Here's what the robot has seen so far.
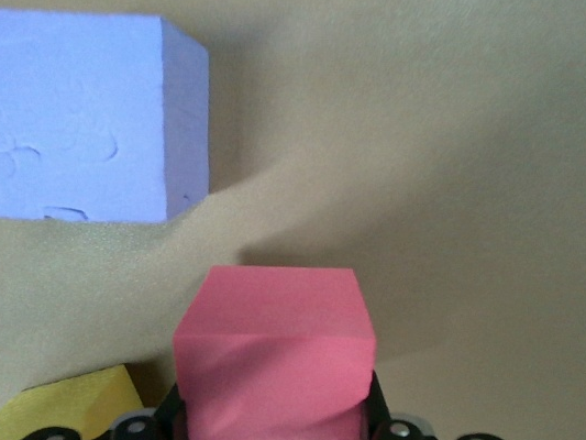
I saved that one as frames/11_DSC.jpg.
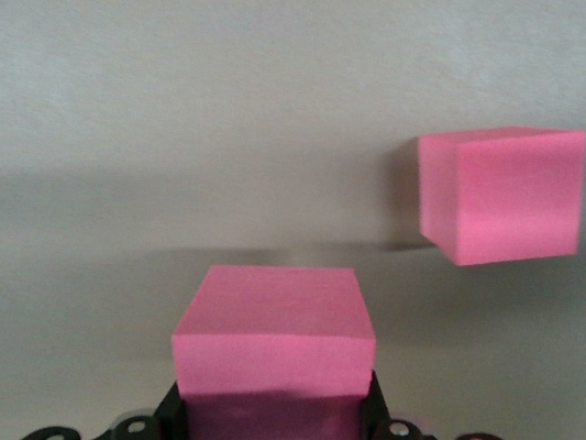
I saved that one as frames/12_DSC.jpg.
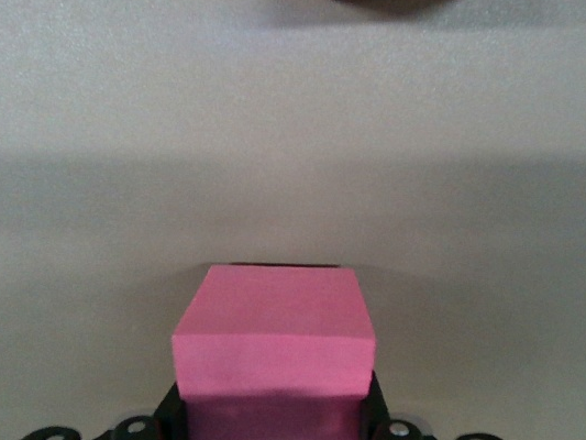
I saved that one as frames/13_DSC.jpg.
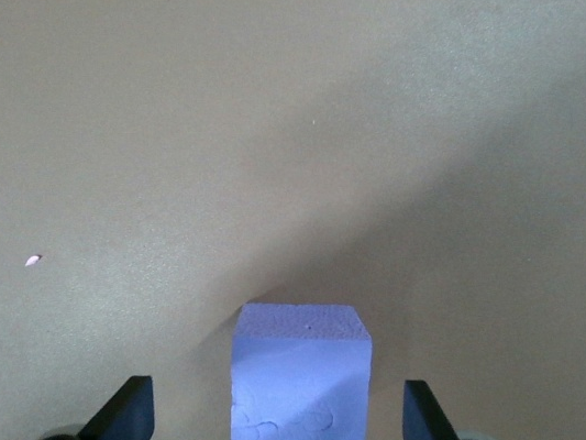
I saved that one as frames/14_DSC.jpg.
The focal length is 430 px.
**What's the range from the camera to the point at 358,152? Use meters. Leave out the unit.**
0.233

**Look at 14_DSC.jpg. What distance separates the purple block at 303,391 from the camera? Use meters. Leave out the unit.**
0.178

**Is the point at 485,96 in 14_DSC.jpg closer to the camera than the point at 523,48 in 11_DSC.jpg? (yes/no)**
No.

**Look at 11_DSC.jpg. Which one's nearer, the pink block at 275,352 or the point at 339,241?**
pink block at 275,352

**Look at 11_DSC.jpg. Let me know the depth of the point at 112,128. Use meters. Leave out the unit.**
0.129

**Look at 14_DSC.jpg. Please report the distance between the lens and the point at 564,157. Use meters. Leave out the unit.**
0.234

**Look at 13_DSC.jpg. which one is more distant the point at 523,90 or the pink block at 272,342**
point at 523,90

